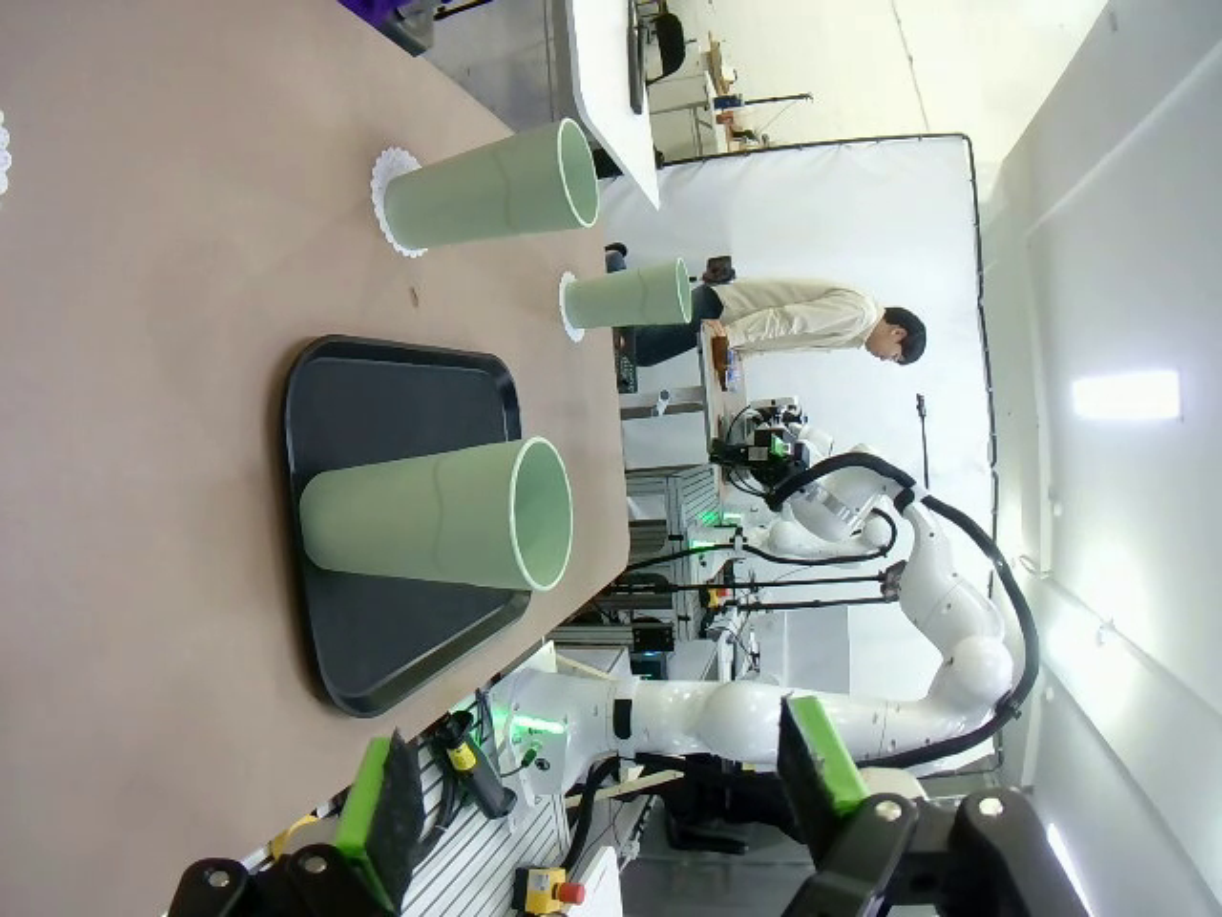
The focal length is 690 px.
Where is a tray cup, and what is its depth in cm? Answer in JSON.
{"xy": [442, 518], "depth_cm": 36.3}
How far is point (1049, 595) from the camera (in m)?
3.27
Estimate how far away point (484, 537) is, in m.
0.36
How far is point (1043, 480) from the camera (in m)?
3.42
